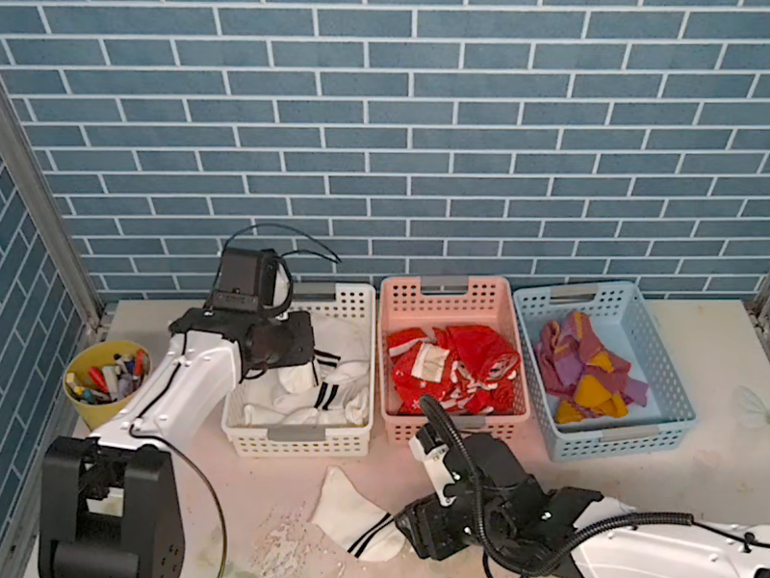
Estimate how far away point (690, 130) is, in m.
1.007
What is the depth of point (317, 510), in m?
0.977
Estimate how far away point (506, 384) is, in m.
1.069
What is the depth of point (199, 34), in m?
0.903
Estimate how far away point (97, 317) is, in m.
1.254
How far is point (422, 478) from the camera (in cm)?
102.9
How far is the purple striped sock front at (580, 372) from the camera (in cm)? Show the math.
Real size ≈ 17.8 cm
Edges: (547, 322), (613, 421)
Size in the image = sqrt((613 - 547)^2 + (421 - 322)^2) = 119 px
Focal length ≈ 710 px
Distance from the camera = focal length * real size / size in the image = 710 * 17.8 / 119 = 106.2 cm
